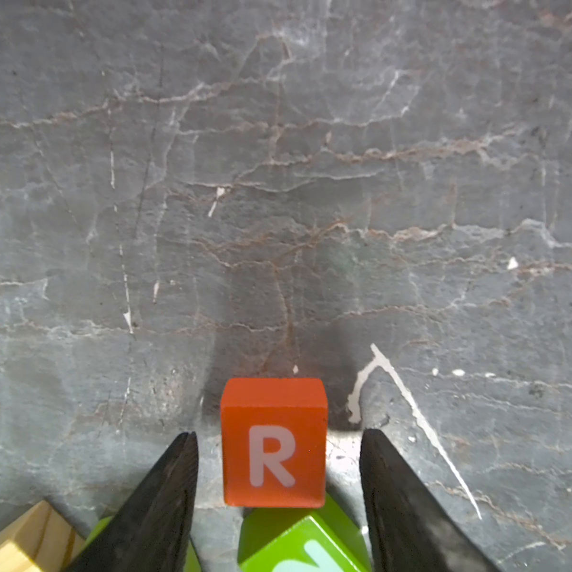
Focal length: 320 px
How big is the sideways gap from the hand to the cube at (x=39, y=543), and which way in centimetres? left: 7.5
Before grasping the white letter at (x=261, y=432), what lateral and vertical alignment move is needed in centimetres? left: 0.5 and up: 1.5
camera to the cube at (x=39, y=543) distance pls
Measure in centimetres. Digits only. 10.0
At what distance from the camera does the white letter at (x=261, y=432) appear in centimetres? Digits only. 8.4
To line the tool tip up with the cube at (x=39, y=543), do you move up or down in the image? down
